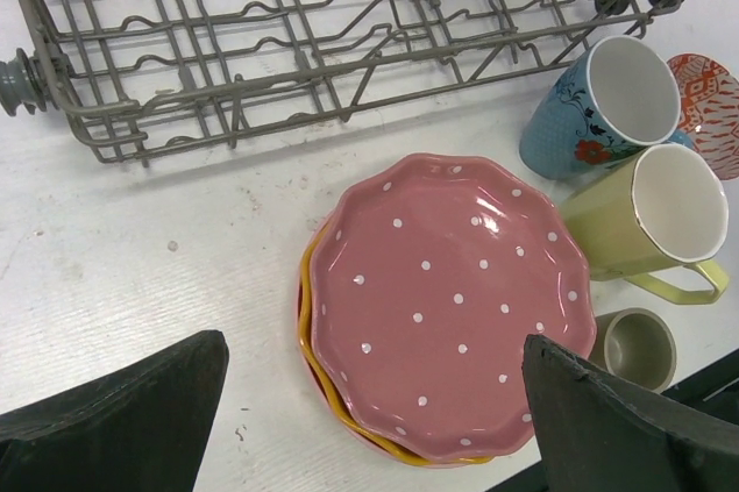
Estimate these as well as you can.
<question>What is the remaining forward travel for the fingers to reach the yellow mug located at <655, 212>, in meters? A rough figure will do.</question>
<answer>The yellow mug located at <655, 212> is 0.19 meters ahead.</answer>
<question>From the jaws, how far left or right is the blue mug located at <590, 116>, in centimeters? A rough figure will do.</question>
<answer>Probably 14 centimeters right.</answer>
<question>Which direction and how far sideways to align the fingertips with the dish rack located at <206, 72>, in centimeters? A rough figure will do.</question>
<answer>Looks like 13 centimeters left.</answer>
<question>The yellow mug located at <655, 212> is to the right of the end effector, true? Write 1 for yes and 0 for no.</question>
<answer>1</answer>
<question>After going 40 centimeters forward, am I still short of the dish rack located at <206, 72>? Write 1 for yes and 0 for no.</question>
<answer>0</answer>
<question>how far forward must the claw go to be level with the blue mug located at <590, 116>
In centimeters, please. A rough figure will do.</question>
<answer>About 22 centimeters along the axis.</answer>
